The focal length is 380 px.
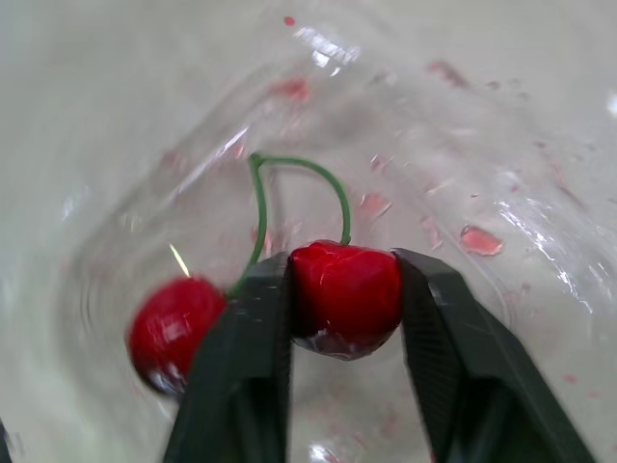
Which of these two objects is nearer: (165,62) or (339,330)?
(339,330)

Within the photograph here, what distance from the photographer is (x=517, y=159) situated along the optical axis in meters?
0.104

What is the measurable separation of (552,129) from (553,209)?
22 millimetres

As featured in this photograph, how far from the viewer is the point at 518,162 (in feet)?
0.341

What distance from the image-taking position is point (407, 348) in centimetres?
8.8

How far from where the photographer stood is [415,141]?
0.109m

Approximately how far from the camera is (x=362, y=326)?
0.087 meters

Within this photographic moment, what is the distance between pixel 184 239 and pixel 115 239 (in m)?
0.022

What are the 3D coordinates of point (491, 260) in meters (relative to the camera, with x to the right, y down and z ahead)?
(0.053, 0.008, 0.109)

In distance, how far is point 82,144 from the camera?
0.380 feet

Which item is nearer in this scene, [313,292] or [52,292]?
[313,292]

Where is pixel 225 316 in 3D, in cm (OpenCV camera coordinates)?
(-1.6, 1.6, 6.9)

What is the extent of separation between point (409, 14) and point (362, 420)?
0.118m

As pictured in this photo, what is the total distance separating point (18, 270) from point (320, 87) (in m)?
0.111

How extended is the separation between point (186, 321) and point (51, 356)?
0.062 metres

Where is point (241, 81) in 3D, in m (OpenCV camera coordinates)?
(-0.021, -0.045, 0.112)

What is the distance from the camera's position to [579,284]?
0.104 metres

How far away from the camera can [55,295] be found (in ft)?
0.386

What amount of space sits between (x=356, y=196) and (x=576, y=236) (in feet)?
0.203

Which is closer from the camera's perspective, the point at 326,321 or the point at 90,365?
the point at 326,321

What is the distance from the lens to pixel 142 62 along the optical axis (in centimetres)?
11.4
